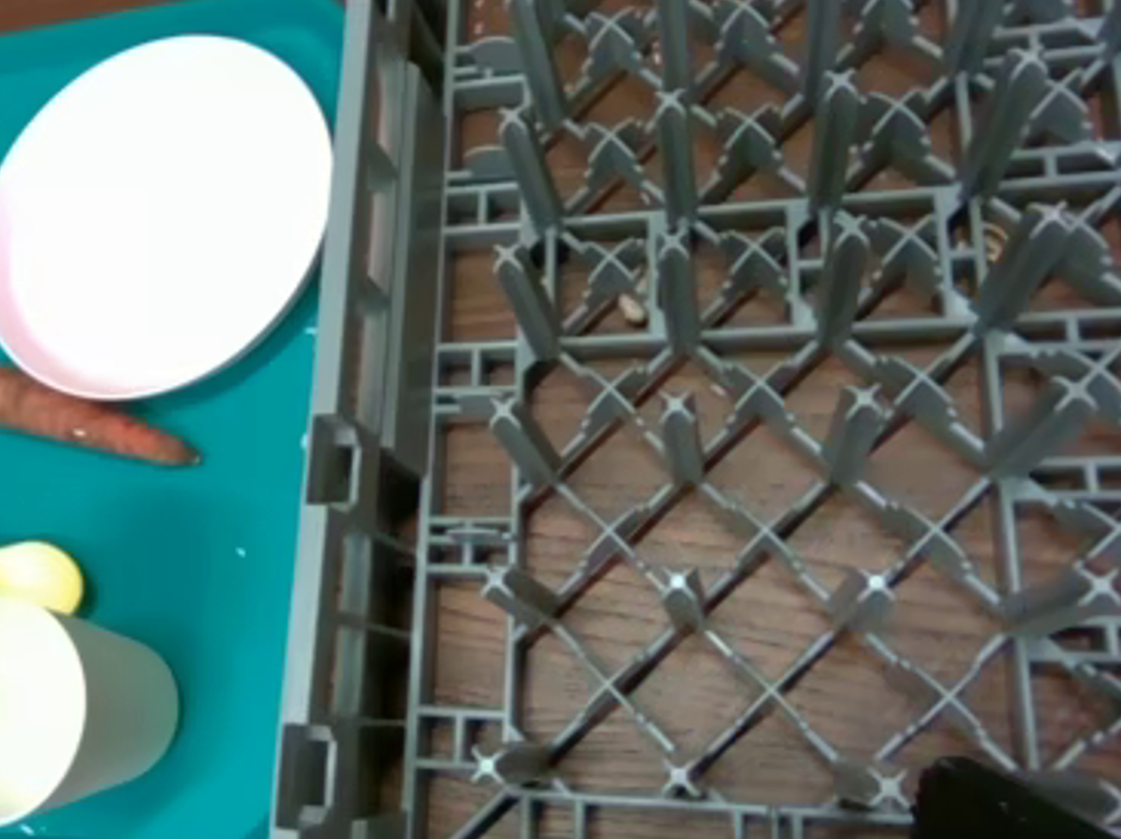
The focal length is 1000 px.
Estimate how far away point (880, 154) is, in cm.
37.3
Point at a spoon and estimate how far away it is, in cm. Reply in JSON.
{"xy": [29, 571], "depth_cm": 43.3}
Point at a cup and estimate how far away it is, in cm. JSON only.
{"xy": [44, 705], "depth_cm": 34.1}
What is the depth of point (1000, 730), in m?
0.317
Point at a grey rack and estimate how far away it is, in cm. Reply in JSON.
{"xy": [831, 176], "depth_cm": 35.1}
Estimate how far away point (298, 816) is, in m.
0.291
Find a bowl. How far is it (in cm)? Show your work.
Location: (151, 221)
Edge pixels: (14, 360), (298, 76)
Apparent size = √((298 - 14)² + (360 - 76)²) = 402 px
True size ≈ 18.6 cm
Depth = focal length × true size / apparent size = 1000 × 18.6 / 402 = 46.3 cm
